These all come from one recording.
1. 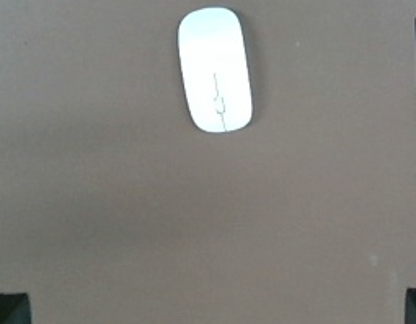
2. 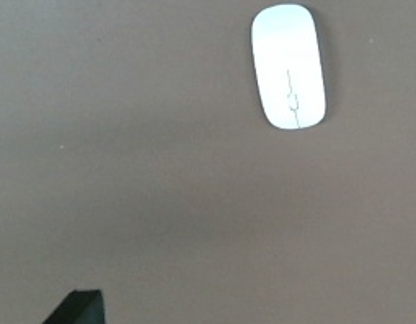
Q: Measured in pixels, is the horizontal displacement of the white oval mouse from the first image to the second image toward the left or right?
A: right
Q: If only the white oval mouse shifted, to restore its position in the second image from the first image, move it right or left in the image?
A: right
